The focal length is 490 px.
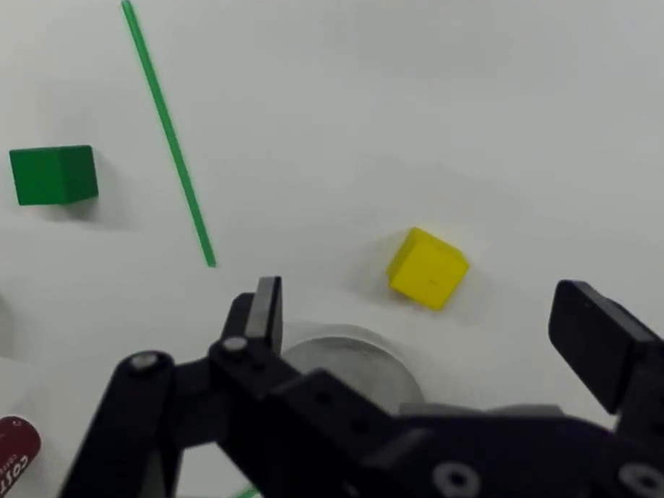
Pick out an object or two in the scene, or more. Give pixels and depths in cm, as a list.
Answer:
- bowl (352, 361): 48.9 cm

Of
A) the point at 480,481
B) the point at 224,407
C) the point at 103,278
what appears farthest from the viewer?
the point at 103,278

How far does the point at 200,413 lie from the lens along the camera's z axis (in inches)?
4.29

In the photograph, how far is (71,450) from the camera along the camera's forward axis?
0.553 m

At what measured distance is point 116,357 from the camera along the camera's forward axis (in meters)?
0.519

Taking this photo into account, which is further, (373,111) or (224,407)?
(373,111)

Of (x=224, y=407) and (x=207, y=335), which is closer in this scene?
(x=224, y=407)

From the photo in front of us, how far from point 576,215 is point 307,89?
0.263 meters

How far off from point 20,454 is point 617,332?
23.60 inches

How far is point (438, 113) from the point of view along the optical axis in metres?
0.434

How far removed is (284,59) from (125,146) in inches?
6.78

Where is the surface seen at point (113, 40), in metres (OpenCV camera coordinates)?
(-0.199, -0.189, 0.442)

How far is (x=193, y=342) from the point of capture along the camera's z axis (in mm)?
506

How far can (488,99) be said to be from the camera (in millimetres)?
428

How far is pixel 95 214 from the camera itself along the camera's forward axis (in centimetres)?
48.3

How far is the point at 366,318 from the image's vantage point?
0.484 metres

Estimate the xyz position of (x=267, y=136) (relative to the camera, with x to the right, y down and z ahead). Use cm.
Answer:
(-5.9, -10.3, 45.0)

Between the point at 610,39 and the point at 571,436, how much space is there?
16.72 inches
